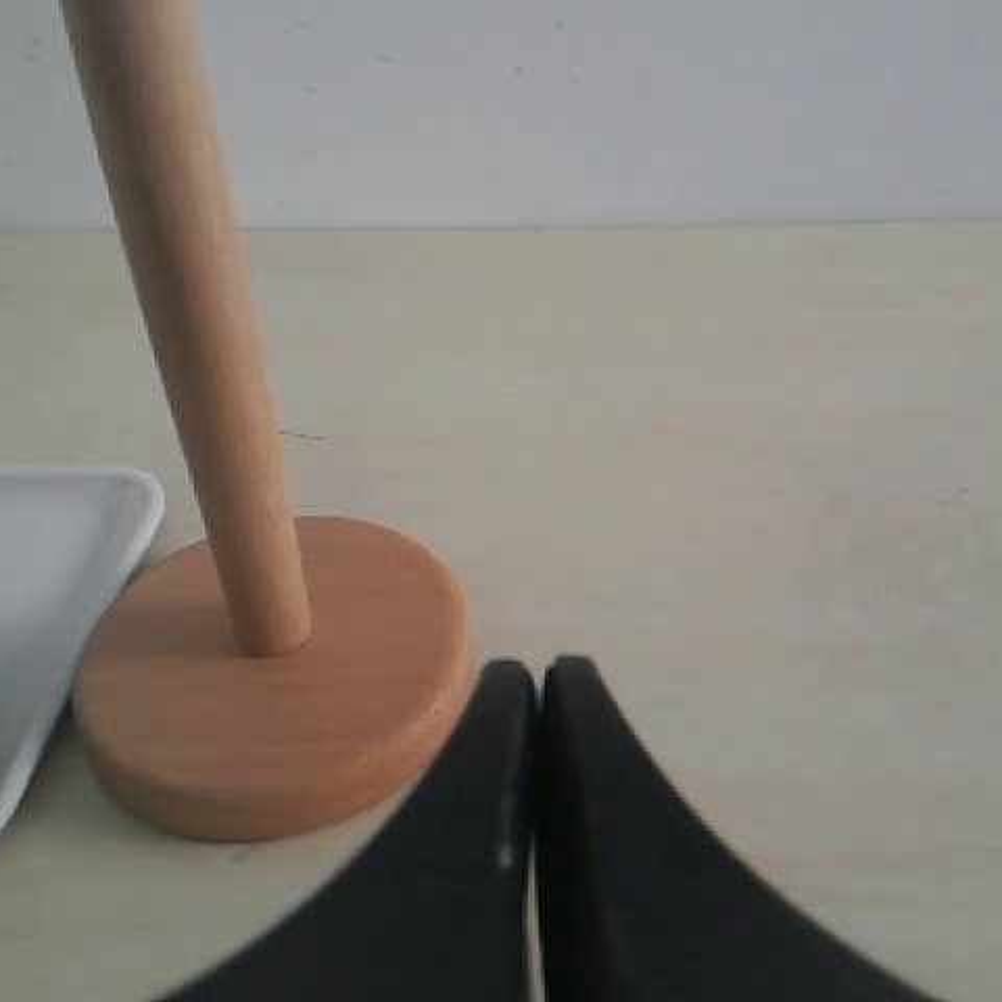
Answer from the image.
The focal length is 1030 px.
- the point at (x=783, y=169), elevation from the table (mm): 36
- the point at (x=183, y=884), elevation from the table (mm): 0
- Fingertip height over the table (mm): 163
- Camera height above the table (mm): 258
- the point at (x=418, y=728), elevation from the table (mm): 20
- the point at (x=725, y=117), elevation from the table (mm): 69
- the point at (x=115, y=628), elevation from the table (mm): 21
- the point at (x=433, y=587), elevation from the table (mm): 22
